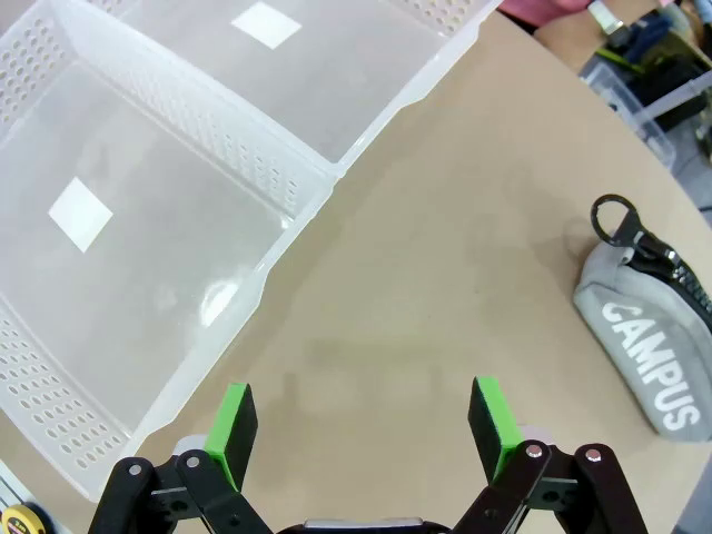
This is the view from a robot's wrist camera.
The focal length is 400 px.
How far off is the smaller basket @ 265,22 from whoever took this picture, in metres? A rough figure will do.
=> Approximately 0.29 metres
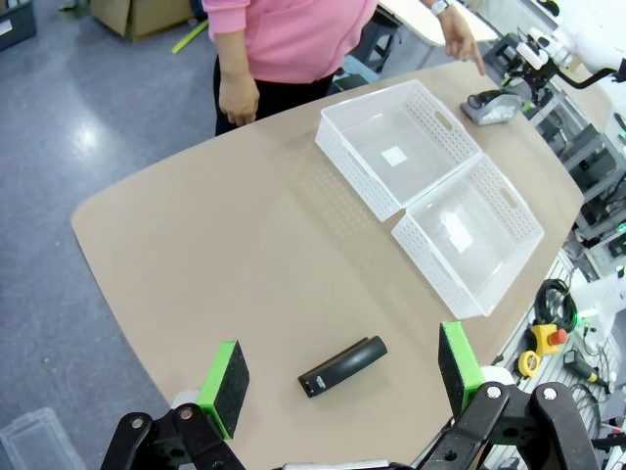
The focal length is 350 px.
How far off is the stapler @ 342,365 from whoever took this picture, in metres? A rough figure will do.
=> Approximately 0.44 metres
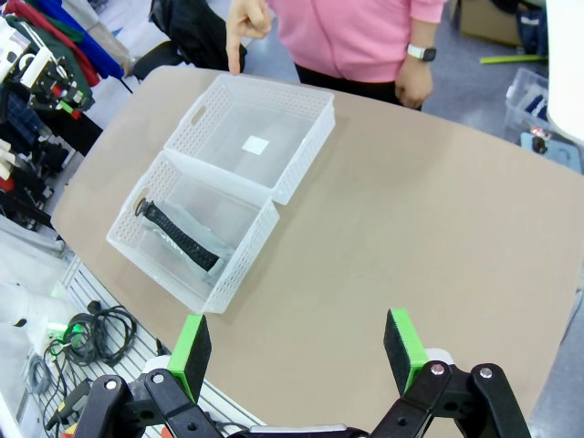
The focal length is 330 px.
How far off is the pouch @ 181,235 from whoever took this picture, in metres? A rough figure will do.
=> Approximately 0.51 metres
